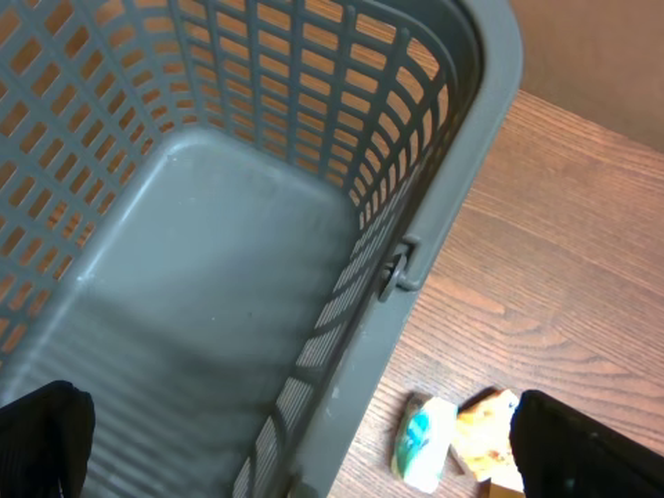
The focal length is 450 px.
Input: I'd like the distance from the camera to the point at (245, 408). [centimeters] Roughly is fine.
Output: Around 40 cm.
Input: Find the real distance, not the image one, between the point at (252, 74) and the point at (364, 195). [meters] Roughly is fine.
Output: Around 0.14 m.
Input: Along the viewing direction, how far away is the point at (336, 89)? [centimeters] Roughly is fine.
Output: Around 31 cm.
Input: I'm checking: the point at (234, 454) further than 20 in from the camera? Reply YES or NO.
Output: NO.
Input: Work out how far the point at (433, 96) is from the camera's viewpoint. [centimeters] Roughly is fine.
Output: Around 27 cm.
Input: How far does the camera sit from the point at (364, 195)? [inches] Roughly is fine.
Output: Around 16 in.
